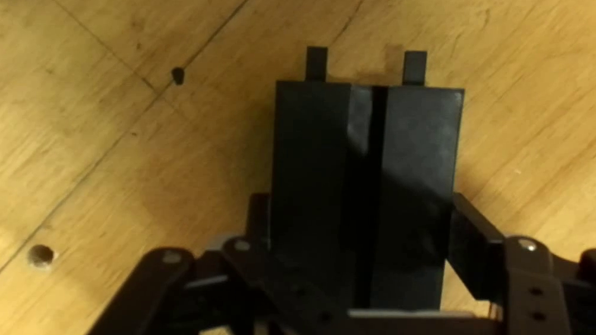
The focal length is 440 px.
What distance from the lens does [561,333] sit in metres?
0.09

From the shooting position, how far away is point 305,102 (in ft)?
0.48

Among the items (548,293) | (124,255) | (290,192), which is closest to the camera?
(548,293)

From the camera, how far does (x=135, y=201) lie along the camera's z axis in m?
0.17

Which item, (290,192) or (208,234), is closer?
(290,192)

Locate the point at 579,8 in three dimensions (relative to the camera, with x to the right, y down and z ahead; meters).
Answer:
(0.112, -0.064, 0.179)

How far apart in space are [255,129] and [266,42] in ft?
0.11

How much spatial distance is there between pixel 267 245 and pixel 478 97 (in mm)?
110

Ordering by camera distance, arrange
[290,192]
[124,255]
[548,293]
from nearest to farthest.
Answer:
[548,293] < [290,192] < [124,255]

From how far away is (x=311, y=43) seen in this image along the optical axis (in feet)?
0.55

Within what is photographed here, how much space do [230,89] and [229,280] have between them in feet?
0.27

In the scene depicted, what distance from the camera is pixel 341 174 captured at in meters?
0.15

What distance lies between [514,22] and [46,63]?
18.2 cm

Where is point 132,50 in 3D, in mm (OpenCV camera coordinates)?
(-63, -44, 161)

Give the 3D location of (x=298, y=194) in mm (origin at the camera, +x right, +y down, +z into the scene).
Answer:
(0, 9, 151)

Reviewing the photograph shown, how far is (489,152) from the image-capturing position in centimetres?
18.4

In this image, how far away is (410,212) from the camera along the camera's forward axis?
0.498ft

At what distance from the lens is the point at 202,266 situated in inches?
4.64

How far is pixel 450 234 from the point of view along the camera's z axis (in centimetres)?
15.6

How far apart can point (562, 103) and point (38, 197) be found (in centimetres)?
21.4

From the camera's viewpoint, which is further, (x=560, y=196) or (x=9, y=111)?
(x=560, y=196)

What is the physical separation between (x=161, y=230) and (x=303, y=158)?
0.222 ft
